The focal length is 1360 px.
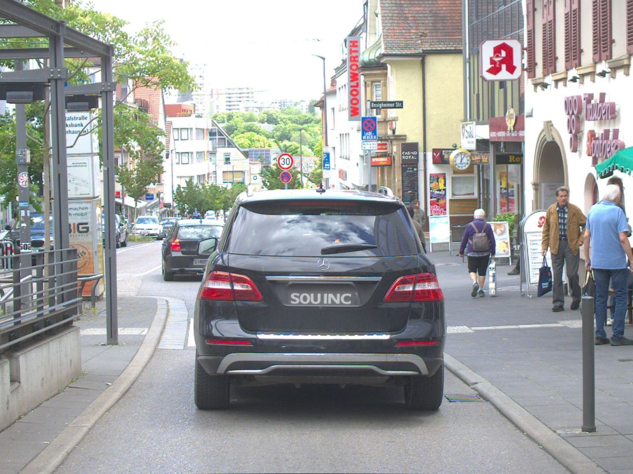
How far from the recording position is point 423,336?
31.5 feet

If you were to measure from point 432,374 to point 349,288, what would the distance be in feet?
2.75

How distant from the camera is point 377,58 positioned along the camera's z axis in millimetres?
56388

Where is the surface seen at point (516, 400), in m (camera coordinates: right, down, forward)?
(1.63, 1.33, 11.09)

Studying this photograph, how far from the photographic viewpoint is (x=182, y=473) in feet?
26.5

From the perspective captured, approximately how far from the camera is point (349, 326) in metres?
9.63

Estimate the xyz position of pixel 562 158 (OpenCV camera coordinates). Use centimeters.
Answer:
(458, -145, 2524)

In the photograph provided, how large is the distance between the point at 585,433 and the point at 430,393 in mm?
1299

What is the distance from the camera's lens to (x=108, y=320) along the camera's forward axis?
63.1 ft

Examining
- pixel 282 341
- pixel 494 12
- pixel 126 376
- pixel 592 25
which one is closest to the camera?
pixel 282 341

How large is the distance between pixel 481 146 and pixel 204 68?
86.9ft

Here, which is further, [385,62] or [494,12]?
[385,62]

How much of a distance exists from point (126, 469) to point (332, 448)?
147 centimetres

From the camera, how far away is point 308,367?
947cm

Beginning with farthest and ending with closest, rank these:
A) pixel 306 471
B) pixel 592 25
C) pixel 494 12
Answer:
pixel 494 12, pixel 592 25, pixel 306 471

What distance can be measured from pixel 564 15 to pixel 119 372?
13.2m

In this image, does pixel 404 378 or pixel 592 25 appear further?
pixel 592 25

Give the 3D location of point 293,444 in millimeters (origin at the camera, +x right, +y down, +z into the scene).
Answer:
(-152, 1376, 9052)

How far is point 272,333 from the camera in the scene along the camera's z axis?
9.58 metres

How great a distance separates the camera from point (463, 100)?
53029mm

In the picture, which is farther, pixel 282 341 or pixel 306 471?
pixel 282 341

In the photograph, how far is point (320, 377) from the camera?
9631 millimetres

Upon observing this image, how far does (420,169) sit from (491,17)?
7.43 meters
